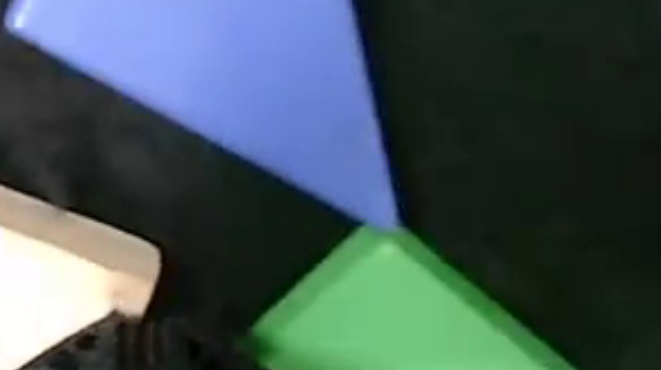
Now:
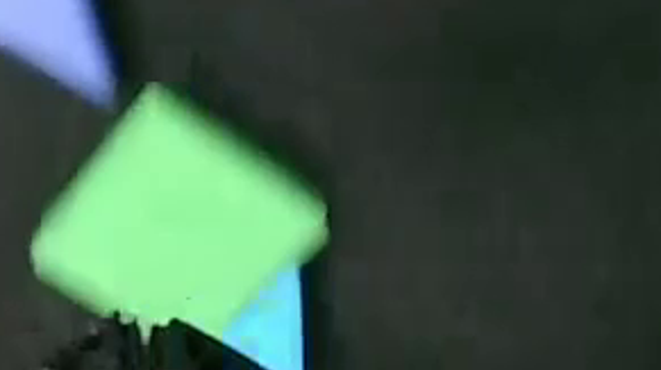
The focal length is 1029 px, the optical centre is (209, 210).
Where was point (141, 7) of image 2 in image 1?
[425, 135]
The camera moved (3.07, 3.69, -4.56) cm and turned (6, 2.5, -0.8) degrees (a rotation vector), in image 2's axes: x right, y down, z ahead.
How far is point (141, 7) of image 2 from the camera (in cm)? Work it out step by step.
In image 1: (425, 135)
Lens distortion: small
Without the rotation = (425, 135) rotated by (-6, -2.5, 0.8) degrees = (378, 246)
Disparity in y = 246 - 7 = 239 px
Pixels from centre = 246 - 210 = 36 px
Depth = (focal length * move down - pixels from centre * move ahead) / disparity = (1029 * 3.69 - 36 * (-4.56)) / 239 = (3797.01 - (-164.16)) / 239 = 3961.17 / 239 = 16.6 cm
